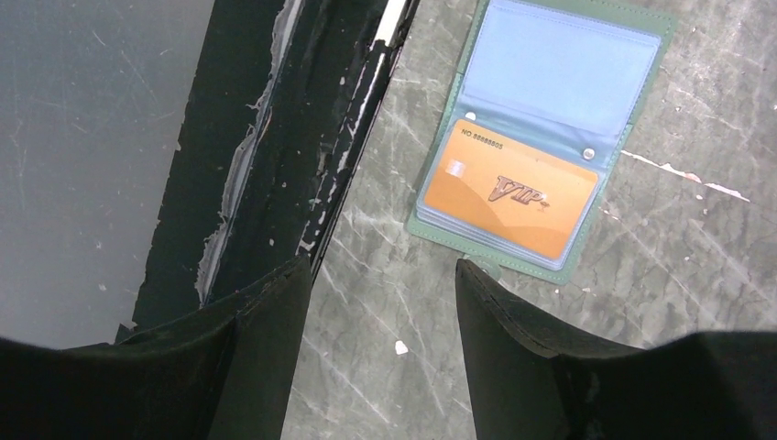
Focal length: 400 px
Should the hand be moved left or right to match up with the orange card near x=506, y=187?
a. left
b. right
b
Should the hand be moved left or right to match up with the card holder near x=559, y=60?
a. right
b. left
a
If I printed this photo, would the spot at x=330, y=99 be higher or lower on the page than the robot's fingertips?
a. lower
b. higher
b
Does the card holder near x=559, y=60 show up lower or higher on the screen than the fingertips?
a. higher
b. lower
a
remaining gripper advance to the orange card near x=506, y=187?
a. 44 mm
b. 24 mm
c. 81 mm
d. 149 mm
c
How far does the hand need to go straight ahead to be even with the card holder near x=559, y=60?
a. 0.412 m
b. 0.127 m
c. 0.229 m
b
